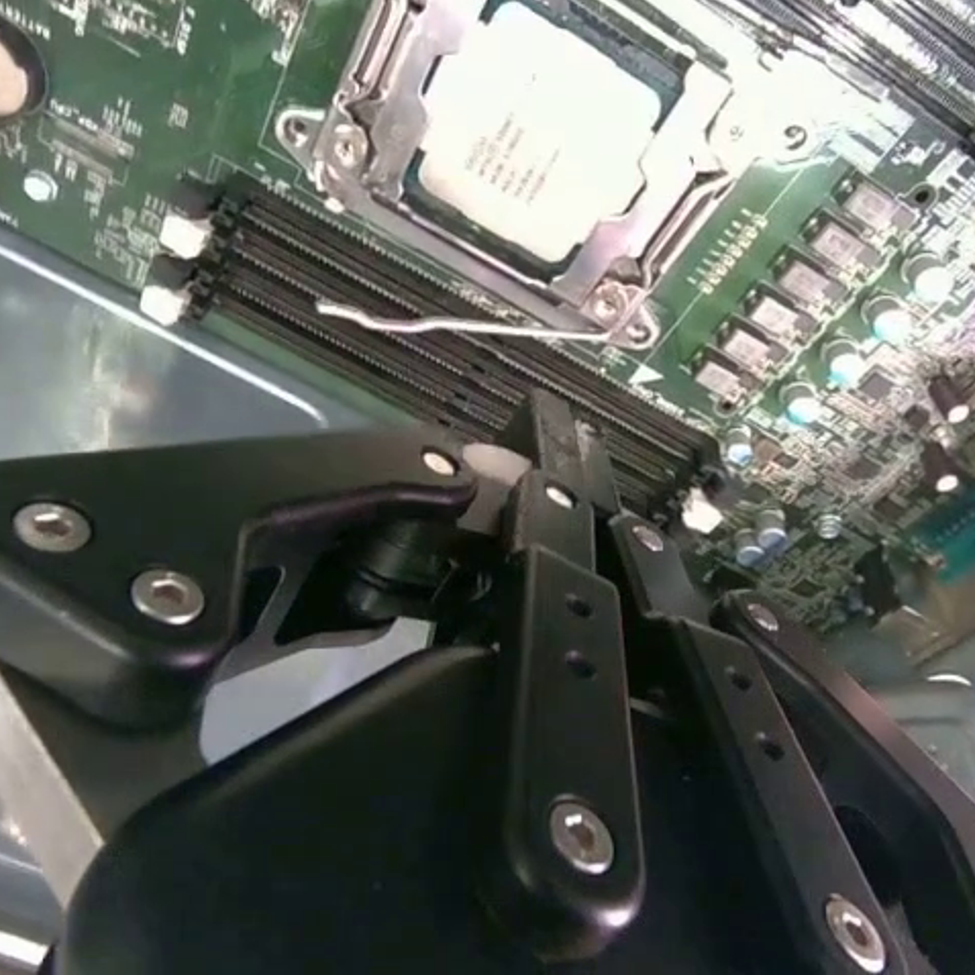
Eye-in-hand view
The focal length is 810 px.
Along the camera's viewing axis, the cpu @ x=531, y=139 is 17.2 cm out.
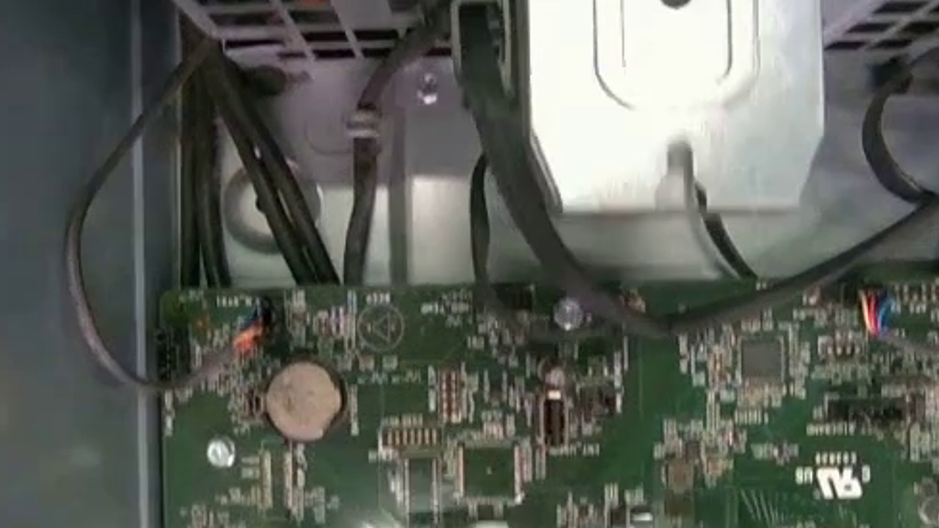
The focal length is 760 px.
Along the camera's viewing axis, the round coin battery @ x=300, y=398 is 20.1 cm out.
